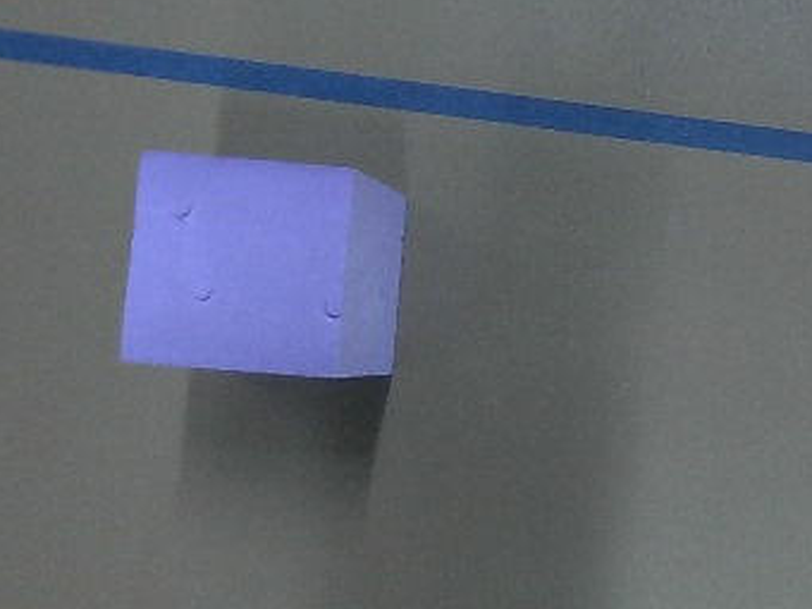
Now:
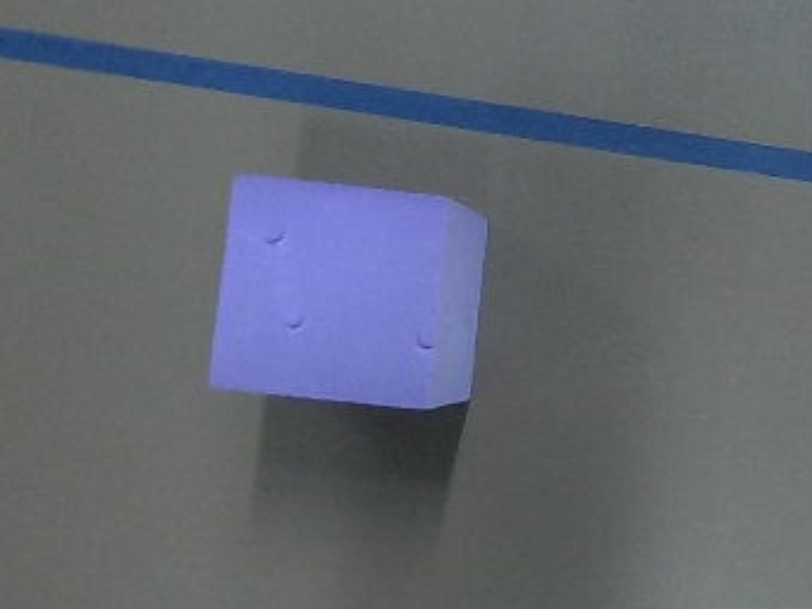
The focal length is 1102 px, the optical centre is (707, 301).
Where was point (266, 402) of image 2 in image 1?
[189, 379]
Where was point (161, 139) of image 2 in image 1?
[80, 125]
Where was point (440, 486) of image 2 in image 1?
[365, 460]
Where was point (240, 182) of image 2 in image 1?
[147, 159]
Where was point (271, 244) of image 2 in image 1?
[179, 219]
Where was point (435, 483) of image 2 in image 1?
[360, 458]
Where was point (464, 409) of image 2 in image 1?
[386, 383]
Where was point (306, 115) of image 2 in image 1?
[224, 97]
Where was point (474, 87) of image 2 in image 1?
[390, 65]
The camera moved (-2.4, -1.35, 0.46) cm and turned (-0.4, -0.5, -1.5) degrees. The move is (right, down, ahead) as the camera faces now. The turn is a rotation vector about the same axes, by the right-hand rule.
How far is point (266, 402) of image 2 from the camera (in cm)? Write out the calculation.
Same point in image 1: (189, 379)
Lens distortion: small
Corrected for the turn = (189, 379) rotated by (0.4, 0.5, 1.5) degrees = (199, 358)
Parallax in x = 199 − 266 = -67 px
Pixels from centre = 199 − 707 = -508 px
Depth = (focal length × move right − pixels from centre × move ahead) ÷ parallax = (1102 × (-2.4) − (-508) × 0.46) ÷ (-67) = (-2644.8 − (-233.68)) ÷ (-67) = -2411.12 ÷ (-67) = 36.0 cm
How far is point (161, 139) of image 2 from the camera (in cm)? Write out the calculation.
Same point in image 1: (80, 125)
Lens distortion: small
Corrected for the turn = (80, 125) rotated by (0.4, 0.5, 1.5) degrees = (97, 102)
Parallax in x = 97 − 161 = -64 px
Pixels from centre = 97 − 707 = -610 px
Depth = (focal length × move right − pixels from centre × move ahead) ÷ parallax = (1102 × (-2.4) − (-610) × 0.46) ÷ (-64) = (-2644.8 − (-280.6)) ÷ (-64) = -2364.2 ÷ (-64) = 36.9 cm
